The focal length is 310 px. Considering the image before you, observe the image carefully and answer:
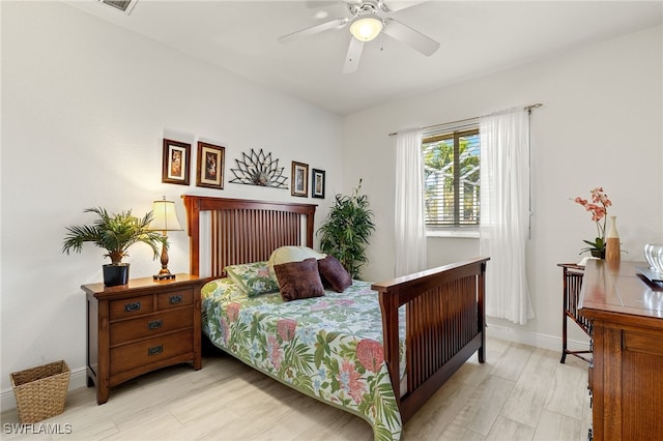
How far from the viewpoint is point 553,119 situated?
114 inches

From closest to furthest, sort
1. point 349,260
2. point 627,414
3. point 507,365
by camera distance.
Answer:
1. point 627,414
2. point 507,365
3. point 349,260

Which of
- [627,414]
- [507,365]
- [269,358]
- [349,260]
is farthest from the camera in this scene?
[349,260]

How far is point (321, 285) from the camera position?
9.26 feet

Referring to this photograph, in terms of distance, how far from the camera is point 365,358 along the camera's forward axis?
1648 millimetres

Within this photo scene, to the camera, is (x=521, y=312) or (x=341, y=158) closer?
(x=521, y=312)

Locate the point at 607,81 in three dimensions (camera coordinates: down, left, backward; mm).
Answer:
(-1191, -2360, -2660)

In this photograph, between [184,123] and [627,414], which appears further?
[184,123]

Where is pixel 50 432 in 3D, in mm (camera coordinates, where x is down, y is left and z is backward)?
(1200, 1593, -1763)

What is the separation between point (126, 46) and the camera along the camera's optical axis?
2521 millimetres

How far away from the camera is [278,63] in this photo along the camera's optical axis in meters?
3.03

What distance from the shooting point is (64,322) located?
7.30 ft

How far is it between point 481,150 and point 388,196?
1.21 meters

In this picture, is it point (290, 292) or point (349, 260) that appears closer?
point (290, 292)

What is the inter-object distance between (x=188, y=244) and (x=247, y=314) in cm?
98

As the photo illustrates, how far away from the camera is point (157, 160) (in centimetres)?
270

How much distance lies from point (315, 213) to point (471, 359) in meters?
2.41

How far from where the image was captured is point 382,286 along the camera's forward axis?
61.2 inches

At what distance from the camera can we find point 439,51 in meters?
2.79

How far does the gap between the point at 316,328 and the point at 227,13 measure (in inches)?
91.8

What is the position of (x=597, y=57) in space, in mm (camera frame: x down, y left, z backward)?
(-1416, -2307, -2701)

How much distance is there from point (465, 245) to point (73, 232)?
139 inches

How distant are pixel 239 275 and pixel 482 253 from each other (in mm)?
2426
